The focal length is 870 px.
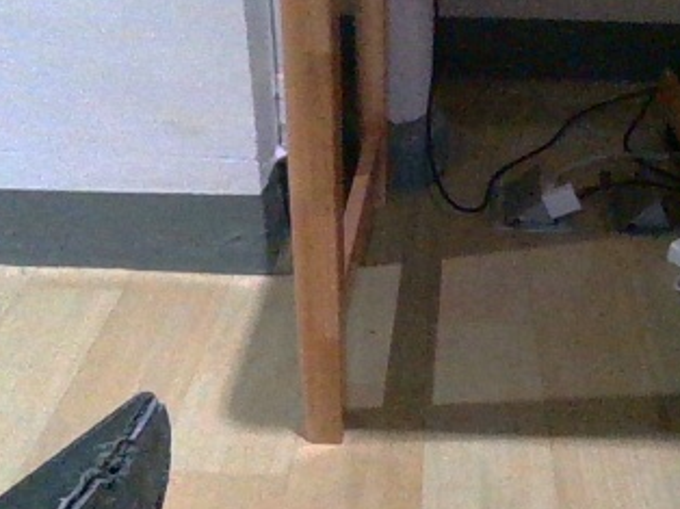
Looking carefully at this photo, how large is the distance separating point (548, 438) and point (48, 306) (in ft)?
1.927

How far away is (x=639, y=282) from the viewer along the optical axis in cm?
101.6

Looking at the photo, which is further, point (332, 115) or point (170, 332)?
point (170, 332)

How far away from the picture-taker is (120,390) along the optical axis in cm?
90.0

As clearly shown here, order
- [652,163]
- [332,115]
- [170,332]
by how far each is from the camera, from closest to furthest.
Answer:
[332,115] → [170,332] → [652,163]

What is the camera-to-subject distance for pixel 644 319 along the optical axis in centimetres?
95.4

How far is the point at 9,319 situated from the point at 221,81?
36.5 cm

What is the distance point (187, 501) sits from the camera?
76.7 cm

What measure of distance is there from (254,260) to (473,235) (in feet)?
0.946

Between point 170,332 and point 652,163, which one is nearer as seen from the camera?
point 170,332

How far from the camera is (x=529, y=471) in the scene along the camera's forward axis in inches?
30.38

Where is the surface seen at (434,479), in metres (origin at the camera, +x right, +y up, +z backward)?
(0.085, -0.202, -0.771)

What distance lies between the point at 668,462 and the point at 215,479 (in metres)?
0.412

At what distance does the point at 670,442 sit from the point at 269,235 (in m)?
0.575

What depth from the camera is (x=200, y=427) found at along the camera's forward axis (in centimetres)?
84.4

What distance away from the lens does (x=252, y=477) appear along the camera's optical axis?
30.91 inches

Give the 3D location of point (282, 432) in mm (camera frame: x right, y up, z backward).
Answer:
(-53, -169, -835)

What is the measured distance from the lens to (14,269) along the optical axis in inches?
43.45

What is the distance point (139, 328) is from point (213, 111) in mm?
281

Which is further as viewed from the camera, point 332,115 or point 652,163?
point 652,163

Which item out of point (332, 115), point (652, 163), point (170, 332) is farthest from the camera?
point (652, 163)

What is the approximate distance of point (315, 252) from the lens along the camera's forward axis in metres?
0.713

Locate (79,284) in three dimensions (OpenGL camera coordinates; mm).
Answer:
(-308, -36, -1067)
